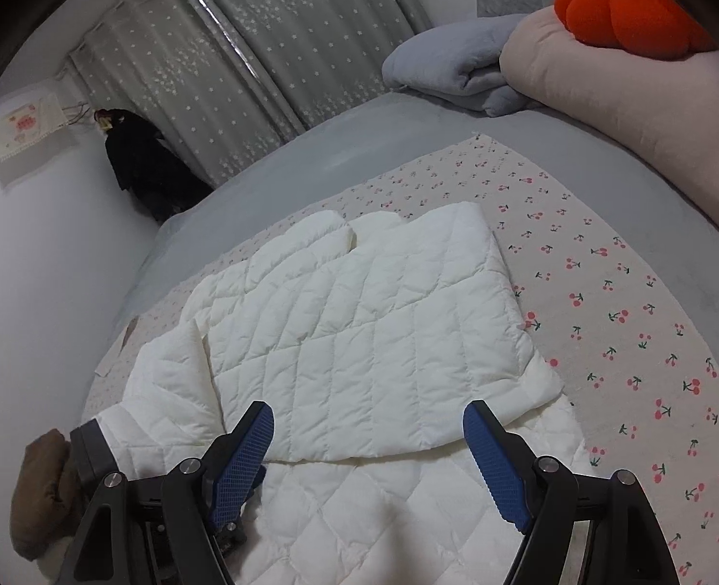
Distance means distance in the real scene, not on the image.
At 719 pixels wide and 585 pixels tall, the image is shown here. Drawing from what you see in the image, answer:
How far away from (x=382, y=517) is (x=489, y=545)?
0.221 feet

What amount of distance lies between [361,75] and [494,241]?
1.975m

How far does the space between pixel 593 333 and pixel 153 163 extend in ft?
6.966

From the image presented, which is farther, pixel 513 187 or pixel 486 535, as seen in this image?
pixel 513 187

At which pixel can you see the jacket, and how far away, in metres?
(367, 334), 0.211 metres

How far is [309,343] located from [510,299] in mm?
151

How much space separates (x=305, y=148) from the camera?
35.06 inches

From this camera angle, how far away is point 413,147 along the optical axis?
518 mm

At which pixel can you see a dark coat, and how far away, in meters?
(140, 164), 1.363 meters

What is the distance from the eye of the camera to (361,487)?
160mm

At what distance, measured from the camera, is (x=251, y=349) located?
0.813ft

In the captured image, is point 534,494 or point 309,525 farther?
point 309,525

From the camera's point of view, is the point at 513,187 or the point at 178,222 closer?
the point at 513,187

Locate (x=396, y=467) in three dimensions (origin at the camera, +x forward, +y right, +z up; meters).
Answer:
(0.161, 0.023, -0.108)

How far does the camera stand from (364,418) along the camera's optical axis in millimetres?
178

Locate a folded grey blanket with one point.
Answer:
(455, 67)

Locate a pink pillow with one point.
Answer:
[633,115]

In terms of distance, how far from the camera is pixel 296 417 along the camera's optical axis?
199 millimetres

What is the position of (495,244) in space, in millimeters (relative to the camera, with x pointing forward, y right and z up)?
(215, 105, 40)

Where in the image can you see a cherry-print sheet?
(633, 334)

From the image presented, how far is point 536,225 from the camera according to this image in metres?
0.256

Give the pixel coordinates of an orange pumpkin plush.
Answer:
(629, 14)

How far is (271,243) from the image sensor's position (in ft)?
1.162
